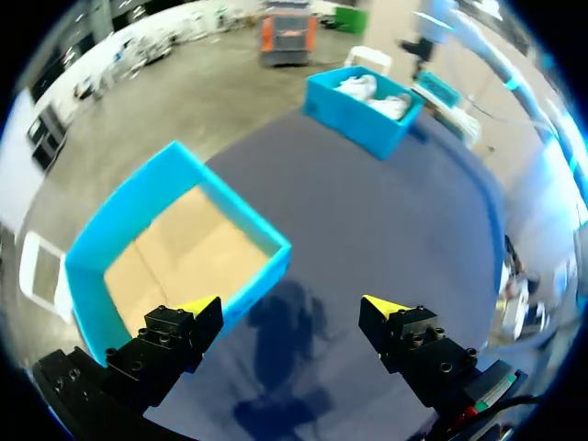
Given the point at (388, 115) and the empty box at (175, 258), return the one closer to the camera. The empty box at (175, 258)
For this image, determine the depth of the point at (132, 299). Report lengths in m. 0.288 metres
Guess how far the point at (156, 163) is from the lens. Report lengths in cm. 28.5 centimetres
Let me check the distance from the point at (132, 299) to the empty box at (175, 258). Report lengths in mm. 148 millimetres
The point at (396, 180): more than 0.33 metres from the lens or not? Yep
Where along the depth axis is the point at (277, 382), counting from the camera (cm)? 26.5 centimetres
